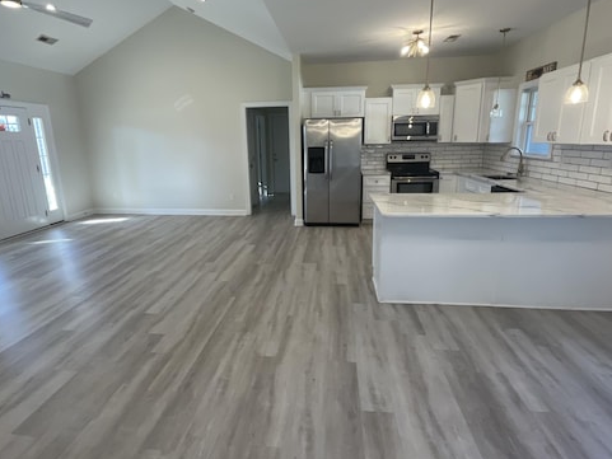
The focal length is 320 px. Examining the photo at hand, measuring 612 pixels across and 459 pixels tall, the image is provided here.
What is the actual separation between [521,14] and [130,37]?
633 cm

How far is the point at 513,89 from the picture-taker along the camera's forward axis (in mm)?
4684

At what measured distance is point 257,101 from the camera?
5906mm

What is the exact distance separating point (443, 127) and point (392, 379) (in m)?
4.51

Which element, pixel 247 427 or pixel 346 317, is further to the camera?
pixel 346 317

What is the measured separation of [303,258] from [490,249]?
2.13 m

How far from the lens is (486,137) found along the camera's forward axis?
498 cm

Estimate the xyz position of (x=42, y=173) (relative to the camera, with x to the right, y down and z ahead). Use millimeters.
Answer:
(-4820, -1040, 5629)

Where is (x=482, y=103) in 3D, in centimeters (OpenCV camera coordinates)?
(271, -196, 489)

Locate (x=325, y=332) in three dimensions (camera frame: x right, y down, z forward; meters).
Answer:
(0.15, 0.82, 2.65)

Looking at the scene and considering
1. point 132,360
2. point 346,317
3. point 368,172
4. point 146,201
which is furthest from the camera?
point 146,201

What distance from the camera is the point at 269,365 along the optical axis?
2284 mm

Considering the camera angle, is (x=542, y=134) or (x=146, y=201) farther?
(x=146, y=201)

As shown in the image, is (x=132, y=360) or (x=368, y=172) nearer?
(x=132, y=360)

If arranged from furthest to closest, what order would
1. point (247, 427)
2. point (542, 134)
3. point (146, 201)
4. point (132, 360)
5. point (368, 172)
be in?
point (146, 201) > point (368, 172) > point (542, 134) > point (132, 360) > point (247, 427)

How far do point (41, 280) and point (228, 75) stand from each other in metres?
4.43

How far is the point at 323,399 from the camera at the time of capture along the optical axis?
199cm

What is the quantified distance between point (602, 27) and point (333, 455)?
14.5 feet

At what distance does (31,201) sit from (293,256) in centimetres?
485

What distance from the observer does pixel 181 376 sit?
2182 millimetres

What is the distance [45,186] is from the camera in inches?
224

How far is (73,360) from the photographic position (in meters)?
2.33

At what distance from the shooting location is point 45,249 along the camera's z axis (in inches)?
182
